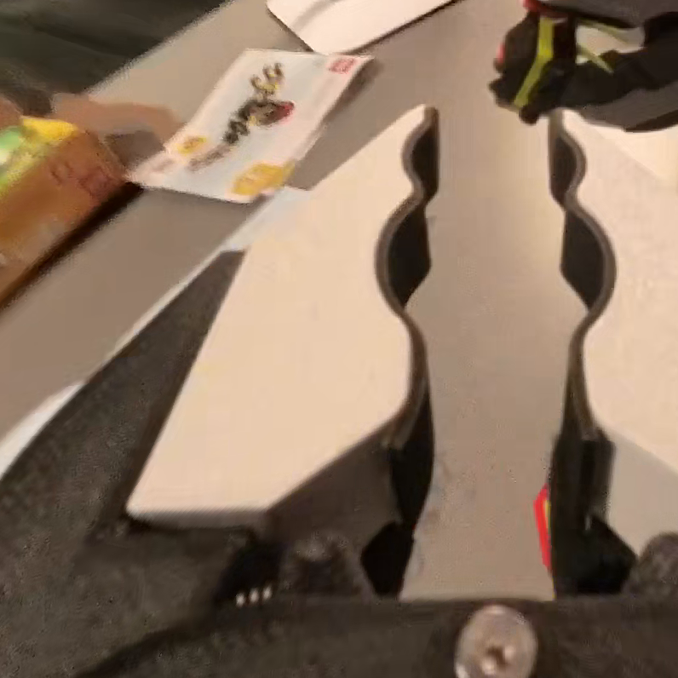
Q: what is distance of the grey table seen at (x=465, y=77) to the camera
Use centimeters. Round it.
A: Approx. 40 cm.
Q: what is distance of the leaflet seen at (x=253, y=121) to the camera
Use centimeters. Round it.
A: Approx. 45 cm.
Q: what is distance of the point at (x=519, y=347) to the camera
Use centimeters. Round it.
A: Approx. 27 cm.
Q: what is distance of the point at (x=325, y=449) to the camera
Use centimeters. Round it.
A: Approx. 7 cm.
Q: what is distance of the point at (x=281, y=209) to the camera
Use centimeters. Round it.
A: Approx. 38 cm.
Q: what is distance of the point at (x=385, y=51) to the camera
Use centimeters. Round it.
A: Approx. 45 cm.
